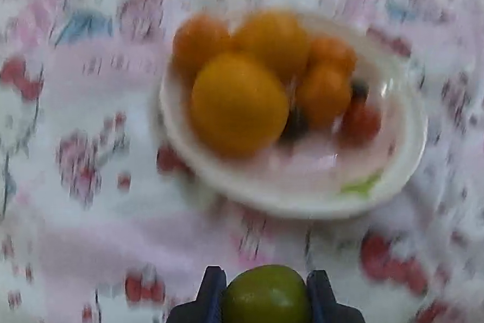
need width of the big orange seen at (239,104) 6.3 centimetres
Who's farther from the camera here, the green tomato or the pink Hello Kitty cloth? the pink Hello Kitty cloth
Which is closest to the camera between the white plate and the big orange seen at (239,104)? the big orange
